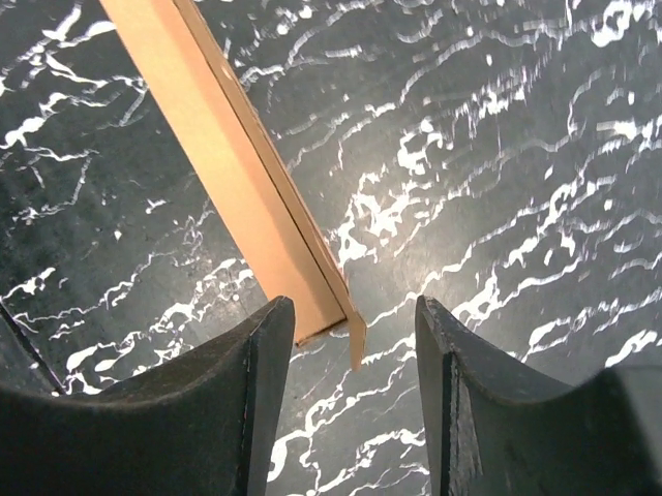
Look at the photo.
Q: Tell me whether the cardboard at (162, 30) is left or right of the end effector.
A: Left.
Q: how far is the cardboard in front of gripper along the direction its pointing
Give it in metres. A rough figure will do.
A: 0.13m.
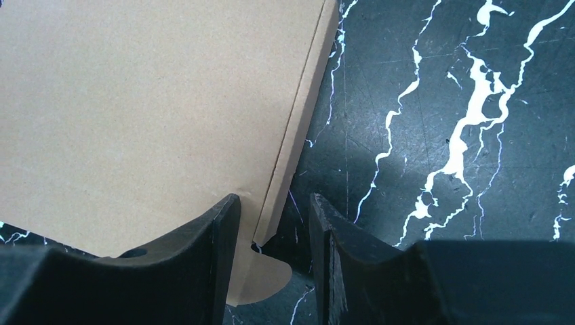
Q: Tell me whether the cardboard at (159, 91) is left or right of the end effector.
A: Left.
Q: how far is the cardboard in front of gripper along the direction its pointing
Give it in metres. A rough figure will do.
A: 0.05m.
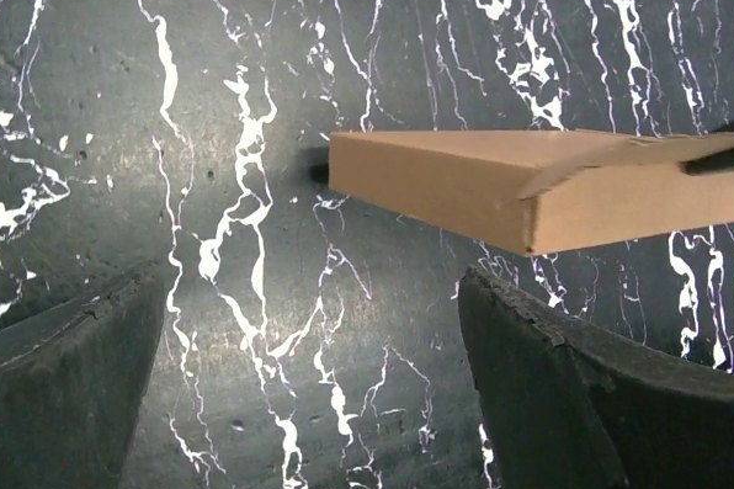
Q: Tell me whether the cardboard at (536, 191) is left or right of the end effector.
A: Right.
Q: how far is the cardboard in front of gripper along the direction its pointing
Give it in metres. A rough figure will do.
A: 0.04m.
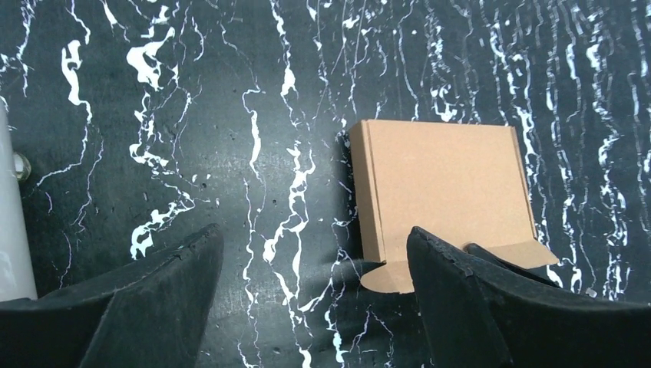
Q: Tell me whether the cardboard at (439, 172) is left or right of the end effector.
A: Right.
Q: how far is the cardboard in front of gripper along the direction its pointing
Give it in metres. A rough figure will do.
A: 0.14m.
